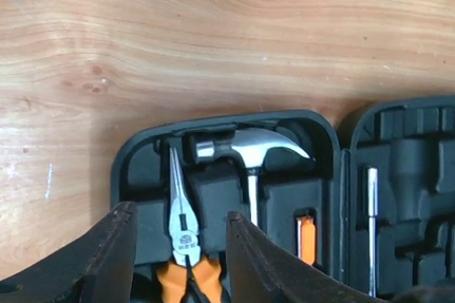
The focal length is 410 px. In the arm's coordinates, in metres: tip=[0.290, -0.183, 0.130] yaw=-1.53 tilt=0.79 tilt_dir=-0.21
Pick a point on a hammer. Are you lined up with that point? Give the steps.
Hammer: pixel (249, 144)
Where the gripper would land if it went straight down: (142, 179)
Offset right in the image ≈ 0.064 m
Offset up in the image ≈ 0.021 m
Image right, in the arm's axes = (cos(yaw), sin(yaw)) = (cos(-1.53), sin(-1.53)) = (0.041, -0.999)
Image up, in the arm's axes = (-sin(yaw), cos(yaw)) = (0.999, 0.041)
Move = offset right × image right + offset up × image up = 0.064 × (0.041, -0.999) + 0.021 × (0.999, 0.041) = (0.024, -0.063) m
Goal = tip + move = (0.290, -0.183) + (0.024, -0.063) = (0.314, -0.246) m
Distance to move = √(0.024² + (-0.063)²) = 0.067 m
Lined up (within 0.02 m)? 0.067 ≥ 0.02, so no
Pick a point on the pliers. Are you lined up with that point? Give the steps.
Pliers: pixel (191, 278)
Where the gripper would land if it went straight down: (142, 179)
Offset right in the image ≈ 0.030 m
Offset up in the image ≈ -0.062 m
Image right, in the arm's axes = (cos(yaw), sin(yaw)) = (cos(-1.53), sin(-1.53)) = (0.041, -0.999)
Image up, in the arm's axes = (-sin(yaw), cos(yaw)) = (0.999, 0.041)
Move = offset right × image right + offset up × image up = 0.030 × (0.041, -0.999) + (-0.062) × (0.999, 0.041) = (-0.061, -0.033) m
Goal = tip + move = (0.290, -0.183) + (-0.061, -0.033) = (0.229, -0.216) m
Distance to move = √((-0.061)² + (-0.033)²) = 0.069 m
Lined up (within 0.02 m)? 0.069 ≥ 0.02, so no
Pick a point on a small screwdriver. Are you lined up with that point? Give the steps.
Small screwdriver: pixel (305, 237)
Where the gripper would land if it went straight down: (142, 179)
Offset right in the image ≈ 0.105 m
Offset up in the image ≈ -0.038 m
Image right, in the arm's axes = (cos(yaw), sin(yaw)) = (cos(-1.53), sin(-1.53)) = (0.041, -0.999)
Image up, in the arm's axes = (-sin(yaw), cos(yaw)) = (0.999, 0.041)
Move = offset right × image right + offset up × image up = 0.105 × (0.041, -0.999) + (-0.038) × (0.999, 0.041) = (-0.034, -0.106) m
Goal = tip + move = (0.290, -0.183) + (-0.034, -0.106) = (0.256, -0.289) m
Distance to move = √((-0.034)² + (-0.106)²) = 0.111 m
Lined up (within 0.02 m)? 0.111 ≥ 0.02, so no
